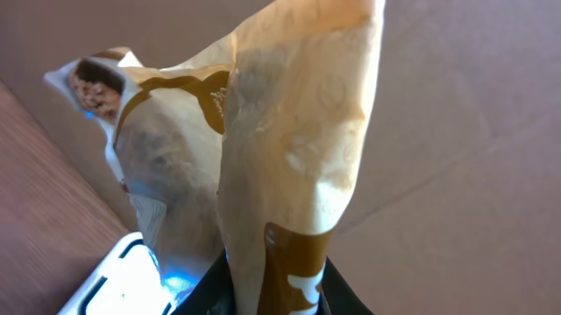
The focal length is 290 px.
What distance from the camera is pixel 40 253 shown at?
0.29 metres

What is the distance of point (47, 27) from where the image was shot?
0.36 metres

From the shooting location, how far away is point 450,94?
0.853 feet

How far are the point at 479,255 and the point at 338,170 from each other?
0.31m

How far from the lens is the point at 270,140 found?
68 millimetres

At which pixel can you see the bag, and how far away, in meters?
(289, 131), 0.065 meters

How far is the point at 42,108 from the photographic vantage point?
0.40 meters

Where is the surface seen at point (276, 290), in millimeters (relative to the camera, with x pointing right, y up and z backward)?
(0, -31, -66)

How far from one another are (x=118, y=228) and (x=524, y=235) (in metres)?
0.46

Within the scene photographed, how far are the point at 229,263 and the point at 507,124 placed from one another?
28.9 cm

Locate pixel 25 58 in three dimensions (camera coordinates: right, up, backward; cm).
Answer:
(-34.1, 13.3, -38.2)

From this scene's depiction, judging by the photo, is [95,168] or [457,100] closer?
[457,100]

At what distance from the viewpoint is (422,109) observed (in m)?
0.27

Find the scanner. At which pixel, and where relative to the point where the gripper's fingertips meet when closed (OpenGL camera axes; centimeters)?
(124,280), offset (-14.5, -8.2, -17.0)

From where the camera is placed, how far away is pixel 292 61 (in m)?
0.07

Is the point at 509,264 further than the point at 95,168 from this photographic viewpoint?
No

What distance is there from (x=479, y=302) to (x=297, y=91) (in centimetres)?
35.8

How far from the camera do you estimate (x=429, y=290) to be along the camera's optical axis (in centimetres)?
31.2

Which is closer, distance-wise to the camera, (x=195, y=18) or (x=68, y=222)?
(x=195, y=18)
